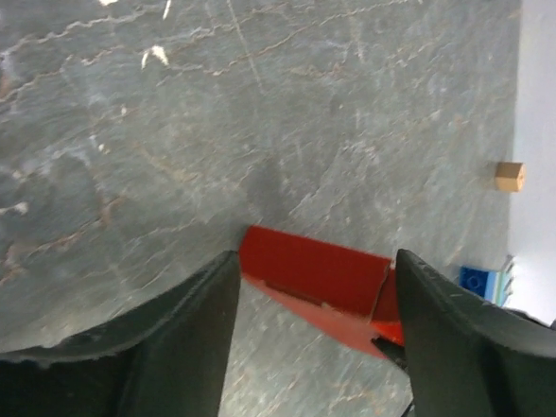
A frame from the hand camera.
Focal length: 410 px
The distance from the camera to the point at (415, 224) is 35 centimetres.
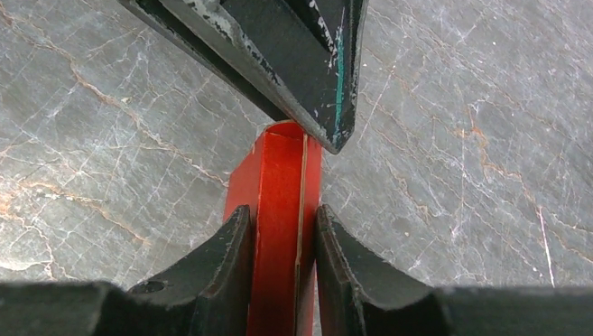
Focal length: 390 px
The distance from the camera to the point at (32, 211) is 18 centimetres.
